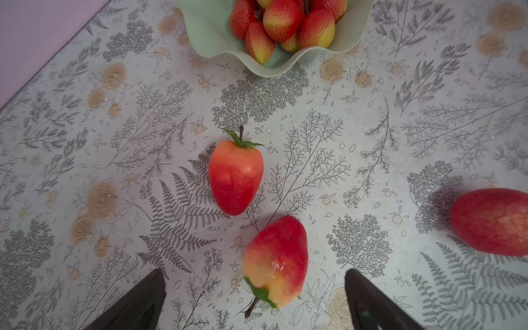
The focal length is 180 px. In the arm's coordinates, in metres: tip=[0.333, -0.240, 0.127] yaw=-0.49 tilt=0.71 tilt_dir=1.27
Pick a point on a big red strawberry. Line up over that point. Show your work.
Big red strawberry: at (235, 162)
Spot straight below the gripper: (269, 252)
Gap right in the picture ≈ -0.031 m
Gap up in the picture ≈ 0.077 m
Picture right, in the arm's axes = (cos(yaw), sin(yaw)) = (cos(-0.49), sin(-0.49)) = (0.882, -0.471)
Picture up, in the arm's axes = (-sin(yaw), cos(yaw)) = (0.471, 0.882)
Move = gap right × picture right + gap up × picture up = -0.031 × (0.882, -0.471) + 0.077 × (0.471, 0.882) = (0.009, 0.083) m
Target = tip + move = (0.333, -0.240) + (0.009, 0.083) = (0.342, -0.157) m
Distance to move = √(0.009² + 0.083²) = 0.083 m
Lined up to begin with (within 0.02 m)? 0.083 ≥ 0.02, so no
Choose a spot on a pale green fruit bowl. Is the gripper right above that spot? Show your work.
Pale green fruit bowl: at (206, 14)
Spot straight below the gripper: (269, 252)
Gap right in the picture ≈ -0.073 m
Gap up in the picture ≈ 0.259 m
Picture right, in the arm's axes = (cos(yaw), sin(yaw)) = (cos(-0.49), sin(-0.49)) = (0.882, -0.471)
Picture up, in the arm's axes = (-sin(yaw), cos(yaw)) = (0.471, 0.882)
Move = gap right × picture right + gap up × picture up = -0.073 × (0.882, -0.471) + 0.259 × (0.471, 0.882) = (0.058, 0.263) m
Target = tip + move = (0.333, -0.240) + (0.058, 0.263) = (0.391, 0.023) m
Distance to move = √(0.058² + 0.263²) = 0.269 m
Lined up (within 0.02 m)? 0.269 ≥ 0.02, so no
